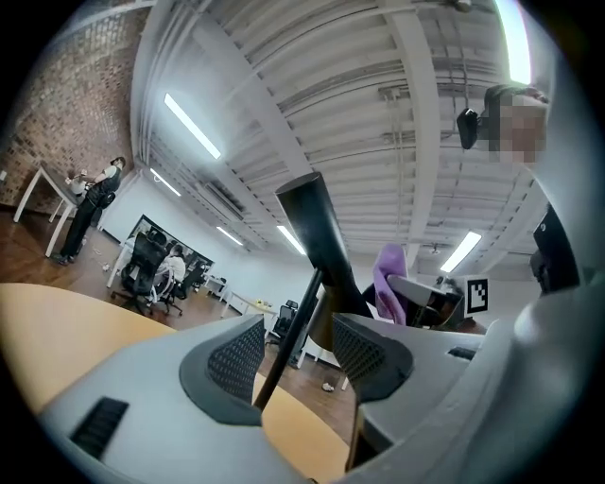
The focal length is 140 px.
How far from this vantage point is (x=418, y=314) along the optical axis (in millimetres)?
181

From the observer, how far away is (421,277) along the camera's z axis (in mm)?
2491

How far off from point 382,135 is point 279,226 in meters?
2.143

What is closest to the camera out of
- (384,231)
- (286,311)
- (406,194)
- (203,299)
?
(406,194)

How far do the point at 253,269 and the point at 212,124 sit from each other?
4.206m

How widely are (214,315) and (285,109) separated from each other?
14.025ft

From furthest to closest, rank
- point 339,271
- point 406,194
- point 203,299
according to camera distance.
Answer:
1. point 203,299
2. point 406,194
3. point 339,271

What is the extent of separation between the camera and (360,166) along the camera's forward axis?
173.7 cm

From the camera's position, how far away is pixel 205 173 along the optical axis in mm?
2890

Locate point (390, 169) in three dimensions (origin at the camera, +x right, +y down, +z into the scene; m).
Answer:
(1.188, -0.925, 1.581)

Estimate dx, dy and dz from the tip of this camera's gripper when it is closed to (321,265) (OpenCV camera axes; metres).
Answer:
(0.014, -0.027, 0.035)

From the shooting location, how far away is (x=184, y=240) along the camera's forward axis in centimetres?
412.9

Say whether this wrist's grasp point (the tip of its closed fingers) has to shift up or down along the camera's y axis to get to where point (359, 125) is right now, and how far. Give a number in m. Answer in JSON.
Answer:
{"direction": "up", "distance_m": 1.346}

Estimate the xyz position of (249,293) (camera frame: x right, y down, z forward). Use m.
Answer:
(-1.654, 1.732, 4.284)

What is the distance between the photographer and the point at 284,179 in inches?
95.72

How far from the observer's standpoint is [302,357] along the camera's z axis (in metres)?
2.240

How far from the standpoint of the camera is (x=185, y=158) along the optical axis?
101.57 inches

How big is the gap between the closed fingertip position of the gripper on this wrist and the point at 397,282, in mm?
171

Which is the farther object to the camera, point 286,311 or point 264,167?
point 286,311

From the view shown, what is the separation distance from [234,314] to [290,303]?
6.631ft

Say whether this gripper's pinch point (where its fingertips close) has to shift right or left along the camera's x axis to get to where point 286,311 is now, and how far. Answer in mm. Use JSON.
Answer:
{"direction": "left", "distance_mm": 324}

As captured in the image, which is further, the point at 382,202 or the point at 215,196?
the point at 215,196

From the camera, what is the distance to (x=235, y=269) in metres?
5.037

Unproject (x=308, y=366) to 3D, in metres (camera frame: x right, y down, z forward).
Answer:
(0.165, 2.571, 2.328)

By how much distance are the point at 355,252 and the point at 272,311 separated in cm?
253.5

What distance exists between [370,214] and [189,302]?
4.446 metres

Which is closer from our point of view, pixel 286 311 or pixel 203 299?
pixel 286 311
